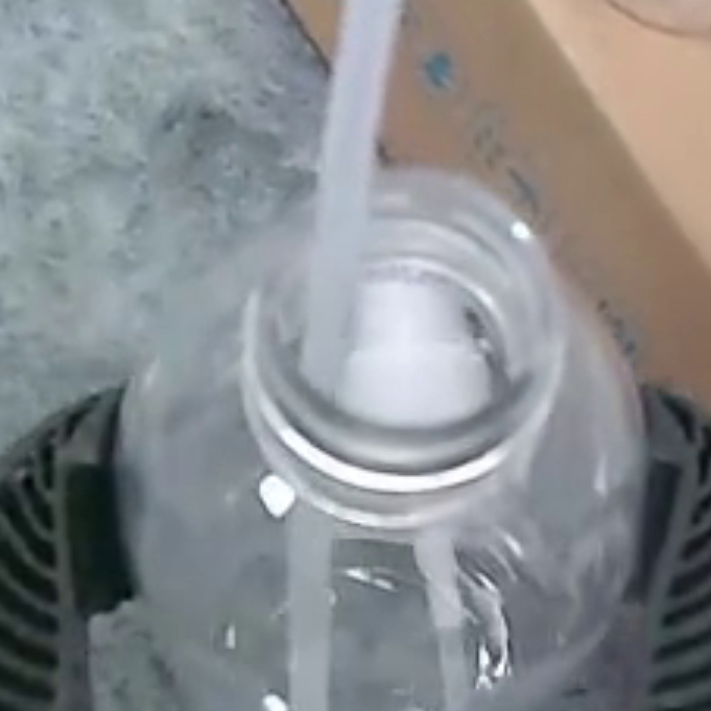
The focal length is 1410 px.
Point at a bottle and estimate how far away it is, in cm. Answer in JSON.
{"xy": [380, 562], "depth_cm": 11.3}
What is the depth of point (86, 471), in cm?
11.8
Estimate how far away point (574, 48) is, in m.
0.18
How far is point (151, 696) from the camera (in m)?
0.18
